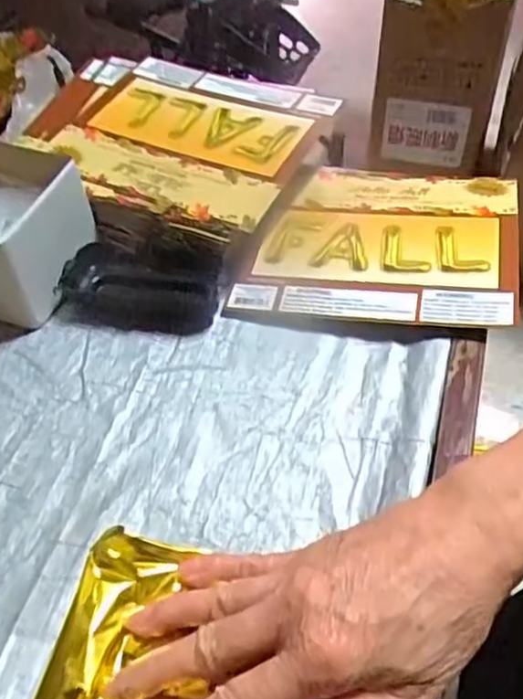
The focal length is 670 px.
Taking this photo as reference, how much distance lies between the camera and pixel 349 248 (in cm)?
48.0

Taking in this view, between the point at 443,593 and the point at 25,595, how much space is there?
0.211 m

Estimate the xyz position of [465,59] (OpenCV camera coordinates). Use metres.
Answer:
(0.419, -0.595, 1.364)

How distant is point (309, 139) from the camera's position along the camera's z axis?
0.519 metres

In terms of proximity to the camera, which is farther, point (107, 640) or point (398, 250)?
point (398, 250)

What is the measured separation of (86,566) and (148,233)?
0.239 m

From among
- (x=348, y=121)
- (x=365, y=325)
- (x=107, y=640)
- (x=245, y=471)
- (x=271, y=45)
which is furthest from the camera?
(x=348, y=121)

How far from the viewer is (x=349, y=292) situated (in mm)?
455

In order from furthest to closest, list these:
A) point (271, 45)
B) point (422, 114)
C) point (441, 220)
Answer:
point (422, 114), point (271, 45), point (441, 220)

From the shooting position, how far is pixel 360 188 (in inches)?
20.87

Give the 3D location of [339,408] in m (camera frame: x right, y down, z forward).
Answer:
(0.048, 0.036, 0.411)

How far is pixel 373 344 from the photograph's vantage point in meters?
0.440

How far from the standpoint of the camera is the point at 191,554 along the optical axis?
1.164ft

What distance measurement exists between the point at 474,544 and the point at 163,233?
30.2 centimetres

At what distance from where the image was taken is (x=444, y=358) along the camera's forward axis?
41.6 centimetres

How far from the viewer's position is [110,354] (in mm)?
448

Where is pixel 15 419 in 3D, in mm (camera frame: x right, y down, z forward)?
(-152, 44, 420)

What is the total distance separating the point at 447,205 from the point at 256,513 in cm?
27.8

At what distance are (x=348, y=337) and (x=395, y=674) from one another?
226 millimetres

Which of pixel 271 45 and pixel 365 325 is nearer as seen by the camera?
pixel 365 325

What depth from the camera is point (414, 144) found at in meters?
1.523

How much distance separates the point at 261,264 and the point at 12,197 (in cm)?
18.2

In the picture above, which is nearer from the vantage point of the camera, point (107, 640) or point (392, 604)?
point (392, 604)
